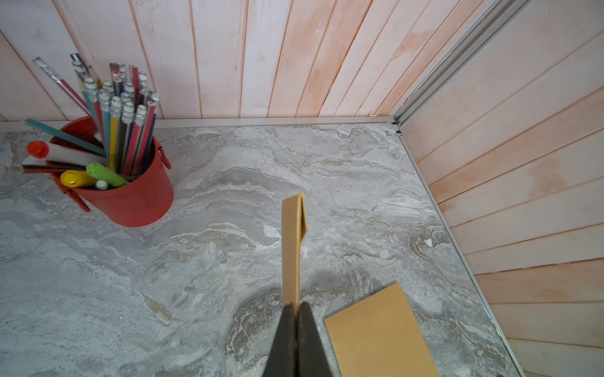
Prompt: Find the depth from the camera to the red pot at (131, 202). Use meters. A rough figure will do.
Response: Around 0.25 meters.

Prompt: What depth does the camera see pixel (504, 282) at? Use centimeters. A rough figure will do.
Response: That's 49 centimeters.

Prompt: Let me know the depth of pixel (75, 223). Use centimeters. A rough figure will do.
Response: 29 centimeters from the camera.

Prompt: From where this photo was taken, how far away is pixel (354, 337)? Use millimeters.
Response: It's about 338 millimeters away.

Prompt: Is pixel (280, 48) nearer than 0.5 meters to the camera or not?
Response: Yes

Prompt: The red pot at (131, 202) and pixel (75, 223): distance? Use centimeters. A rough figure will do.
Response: The distance is about 12 centimeters.

